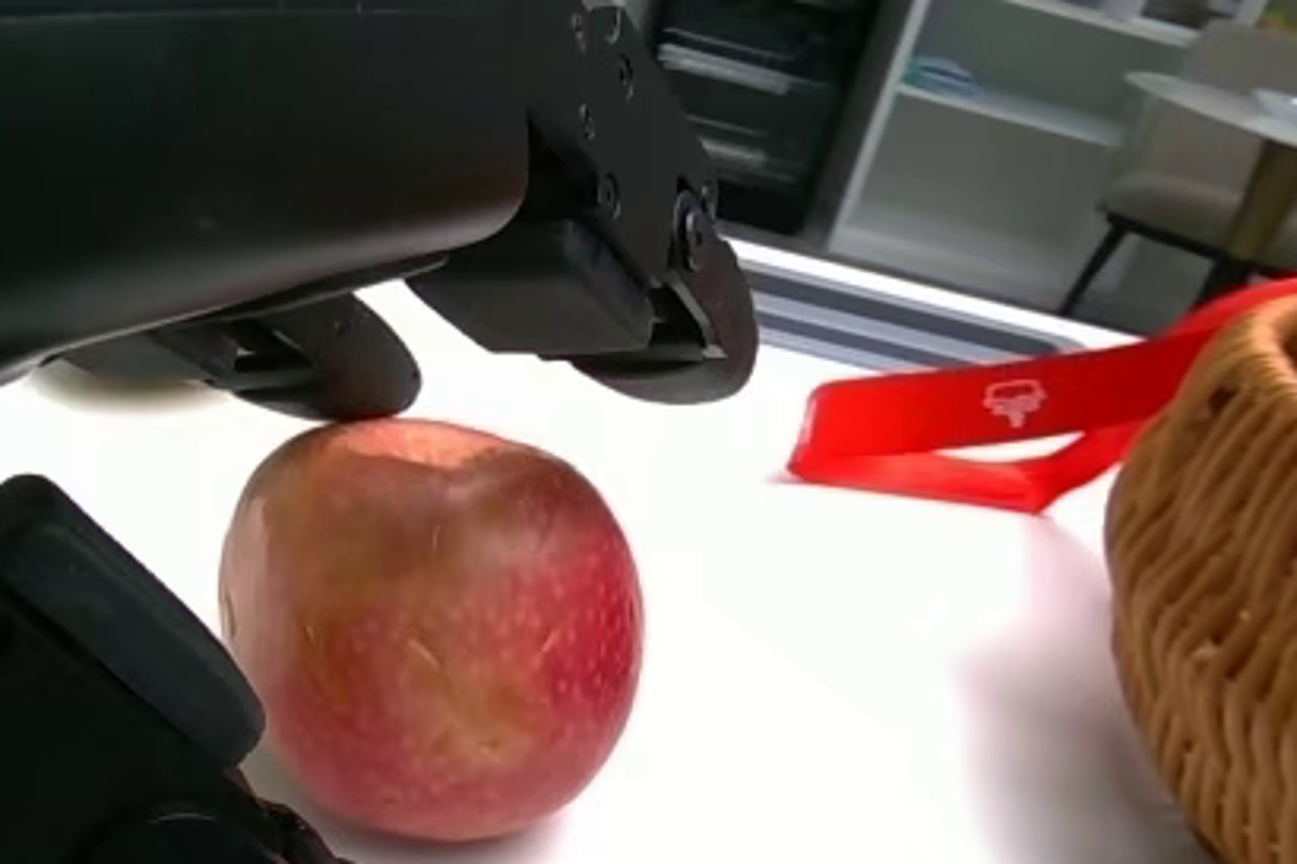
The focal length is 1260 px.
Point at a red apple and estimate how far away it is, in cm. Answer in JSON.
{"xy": [425, 580], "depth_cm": 16.0}
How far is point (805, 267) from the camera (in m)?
0.532
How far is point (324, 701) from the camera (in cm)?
16.5
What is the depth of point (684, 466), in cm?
33.7
